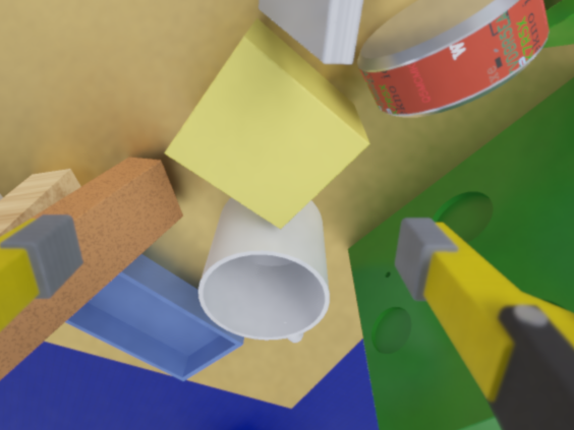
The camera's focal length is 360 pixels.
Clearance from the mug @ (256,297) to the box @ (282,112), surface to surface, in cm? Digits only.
0.6
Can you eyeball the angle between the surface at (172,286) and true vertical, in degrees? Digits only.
0
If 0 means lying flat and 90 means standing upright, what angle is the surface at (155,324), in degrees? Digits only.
0
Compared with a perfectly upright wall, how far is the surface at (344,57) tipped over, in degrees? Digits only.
76
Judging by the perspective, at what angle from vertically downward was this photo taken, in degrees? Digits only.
36
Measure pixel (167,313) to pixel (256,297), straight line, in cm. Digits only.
13.3
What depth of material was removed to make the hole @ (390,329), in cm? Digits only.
0.3
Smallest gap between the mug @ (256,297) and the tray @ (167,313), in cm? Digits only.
6.5
